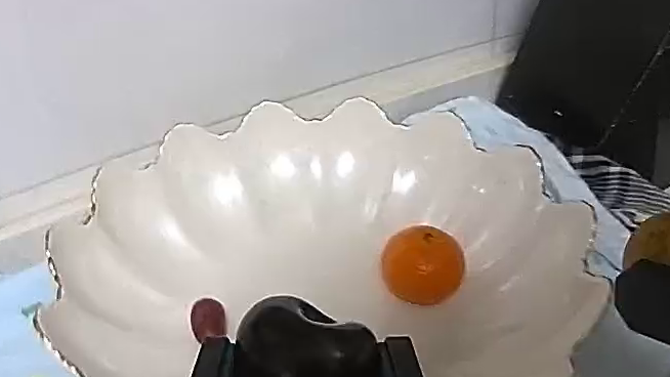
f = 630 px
Prompt: If this photo were flipped vertically, which side of the small reddish grape-like fruit seen at (207, 319) would the small orange mandarin seen at (423, 263) appear on, right or left? Format: JSON
Response: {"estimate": "right"}

Prompt: If the small reddish grape-like fruit seen at (207, 319) swapped spots with whatever lies at the centre of the frame, would the centre item head left or right? Format: JSON
Response: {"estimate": "left"}

